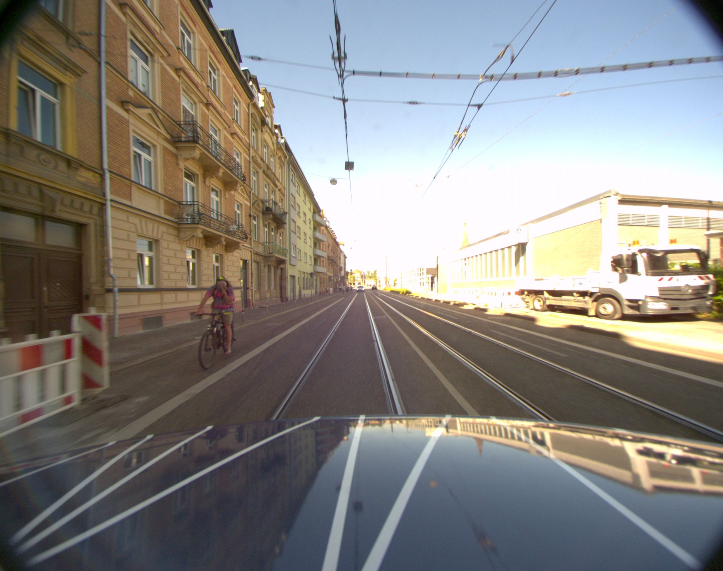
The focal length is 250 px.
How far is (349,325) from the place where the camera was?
10.8 m

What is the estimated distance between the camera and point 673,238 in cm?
1335

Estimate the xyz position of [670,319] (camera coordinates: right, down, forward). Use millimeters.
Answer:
(11002, 1123, 9086)

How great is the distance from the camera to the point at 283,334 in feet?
29.5

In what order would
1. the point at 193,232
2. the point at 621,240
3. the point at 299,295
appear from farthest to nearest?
the point at 299,295 → the point at 621,240 → the point at 193,232

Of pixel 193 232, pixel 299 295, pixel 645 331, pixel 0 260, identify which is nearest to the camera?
pixel 0 260

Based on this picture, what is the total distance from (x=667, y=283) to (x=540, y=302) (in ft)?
16.0

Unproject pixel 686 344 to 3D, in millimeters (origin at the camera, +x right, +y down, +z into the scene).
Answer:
(8203, 1411, 6428)

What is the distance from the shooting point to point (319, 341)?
7771 mm

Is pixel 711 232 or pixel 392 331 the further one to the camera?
pixel 711 232

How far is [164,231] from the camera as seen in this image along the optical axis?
32.6 feet

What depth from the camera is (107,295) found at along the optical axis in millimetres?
7610

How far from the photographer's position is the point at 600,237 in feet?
42.9

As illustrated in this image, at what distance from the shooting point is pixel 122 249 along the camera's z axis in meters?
8.20

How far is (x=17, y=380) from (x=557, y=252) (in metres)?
20.9

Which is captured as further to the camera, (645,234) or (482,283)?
(482,283)

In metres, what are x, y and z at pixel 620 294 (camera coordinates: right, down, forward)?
(8.93, 0.21, 8.81)

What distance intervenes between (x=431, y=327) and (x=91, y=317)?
10.7 metres

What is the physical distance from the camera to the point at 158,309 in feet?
31.7

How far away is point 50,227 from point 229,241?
7.06 metres

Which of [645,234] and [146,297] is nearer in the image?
[146,297]

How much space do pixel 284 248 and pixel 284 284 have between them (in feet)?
11.7

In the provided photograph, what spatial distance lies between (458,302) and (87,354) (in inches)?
821
